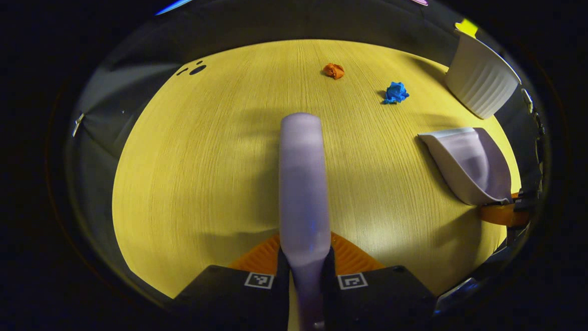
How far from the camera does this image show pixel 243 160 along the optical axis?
17.9 cm

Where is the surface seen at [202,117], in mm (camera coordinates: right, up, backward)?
(-149, 86, -218)

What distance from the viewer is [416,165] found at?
0.529ft

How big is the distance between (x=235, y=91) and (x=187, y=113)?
0.326ft

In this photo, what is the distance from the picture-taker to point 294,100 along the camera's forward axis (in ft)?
0.707

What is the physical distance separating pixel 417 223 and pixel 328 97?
0.229 metres

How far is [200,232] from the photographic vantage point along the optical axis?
144mm

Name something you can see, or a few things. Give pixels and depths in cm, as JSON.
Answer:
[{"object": "broom", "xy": [303, 180], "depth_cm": 11.3}, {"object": "counter", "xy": [194, 180], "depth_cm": 17.2}]

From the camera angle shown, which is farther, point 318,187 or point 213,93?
point 213,93

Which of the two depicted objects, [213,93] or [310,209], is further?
[213,93]

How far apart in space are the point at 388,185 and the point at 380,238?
6.7 cm

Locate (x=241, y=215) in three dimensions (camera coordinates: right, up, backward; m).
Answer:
(-0.054, -0.058, -0.152)

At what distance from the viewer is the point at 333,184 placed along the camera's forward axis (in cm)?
16.0

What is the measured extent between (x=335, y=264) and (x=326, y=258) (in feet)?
0.039

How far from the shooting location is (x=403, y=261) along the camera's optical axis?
0.115 metres

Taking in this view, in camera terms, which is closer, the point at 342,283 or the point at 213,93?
the point at 342,283

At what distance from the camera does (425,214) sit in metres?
0.134

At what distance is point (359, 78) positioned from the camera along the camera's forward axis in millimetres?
236
